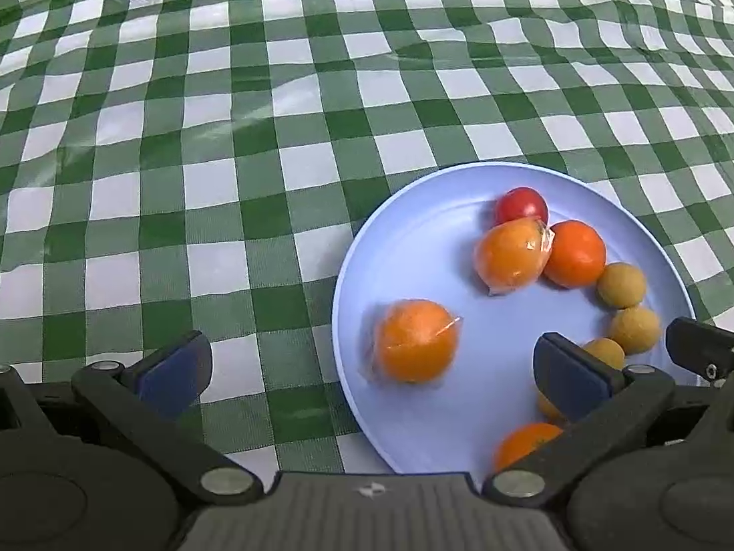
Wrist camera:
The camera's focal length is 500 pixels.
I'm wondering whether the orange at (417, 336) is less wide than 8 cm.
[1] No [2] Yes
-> [2]
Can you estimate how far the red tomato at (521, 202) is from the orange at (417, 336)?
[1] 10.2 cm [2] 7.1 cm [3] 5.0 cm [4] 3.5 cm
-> [1]
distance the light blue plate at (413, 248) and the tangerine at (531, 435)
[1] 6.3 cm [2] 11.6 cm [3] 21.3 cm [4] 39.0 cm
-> [2]
